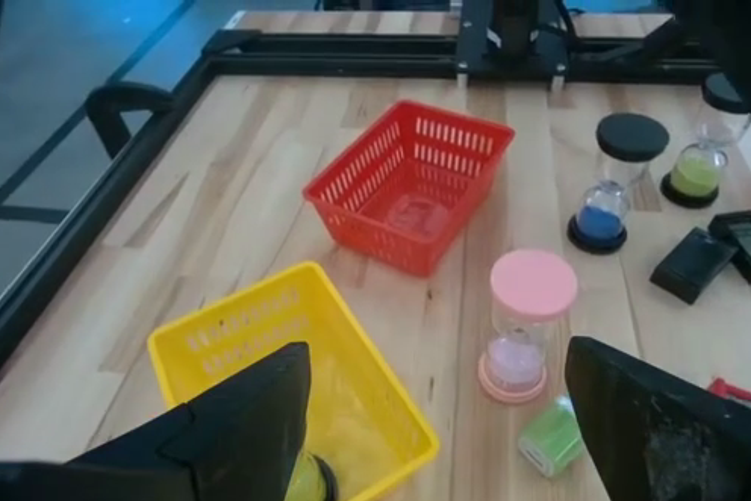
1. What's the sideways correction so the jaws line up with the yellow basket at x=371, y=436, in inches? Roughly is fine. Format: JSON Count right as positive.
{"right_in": -1}
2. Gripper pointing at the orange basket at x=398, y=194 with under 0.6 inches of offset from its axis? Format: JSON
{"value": false}
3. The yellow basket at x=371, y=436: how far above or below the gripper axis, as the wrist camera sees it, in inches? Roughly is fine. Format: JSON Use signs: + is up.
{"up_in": -5}
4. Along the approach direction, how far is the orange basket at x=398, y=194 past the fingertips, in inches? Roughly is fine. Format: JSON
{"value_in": 14}
